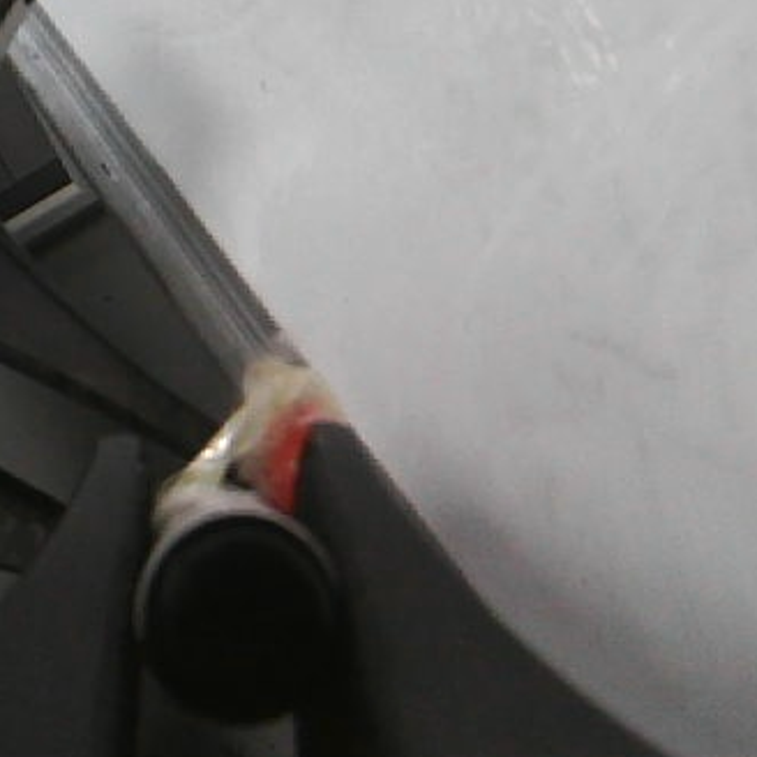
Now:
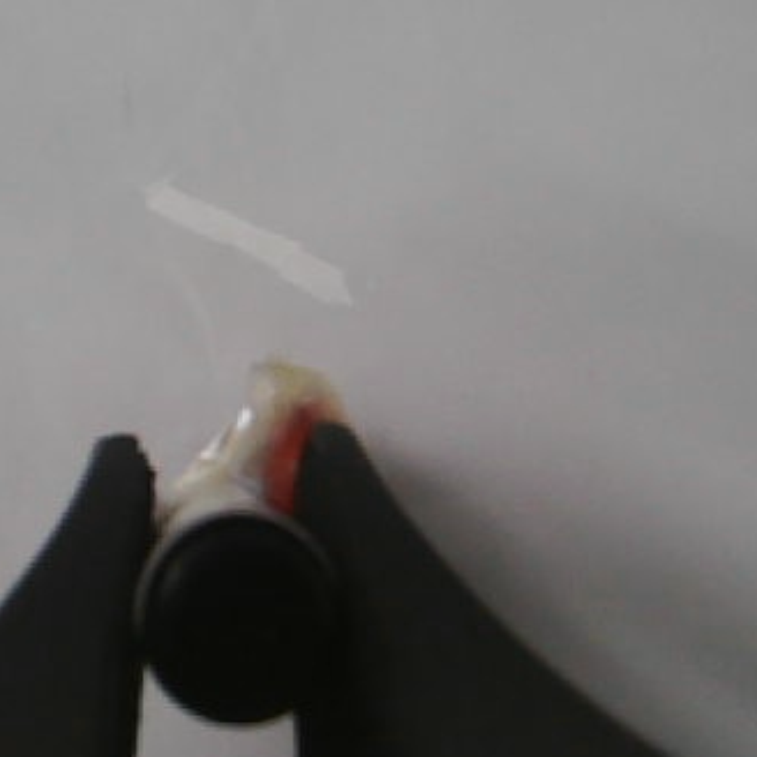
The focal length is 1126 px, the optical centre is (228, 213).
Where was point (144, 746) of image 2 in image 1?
on the gripper
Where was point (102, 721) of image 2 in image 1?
on the gripper
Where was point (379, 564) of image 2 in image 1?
on the gripper
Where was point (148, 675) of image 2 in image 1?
on the gripper
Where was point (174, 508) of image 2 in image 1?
on the gripper
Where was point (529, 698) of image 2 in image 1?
on the gripper
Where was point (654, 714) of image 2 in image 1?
out of view
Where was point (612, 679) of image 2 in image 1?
out of view
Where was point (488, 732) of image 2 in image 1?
on the gripper
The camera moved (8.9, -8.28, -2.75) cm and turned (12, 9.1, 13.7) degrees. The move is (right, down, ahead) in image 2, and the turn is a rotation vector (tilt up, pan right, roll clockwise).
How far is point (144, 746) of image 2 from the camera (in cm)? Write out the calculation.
In image 1: it moves with the camera, so can't triangulate
Depth ≈ 8.8 cm
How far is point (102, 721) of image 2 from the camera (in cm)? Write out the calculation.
In image 1: it moves with the camera, so can't triangulate
Depth ≈ 6.8 cm
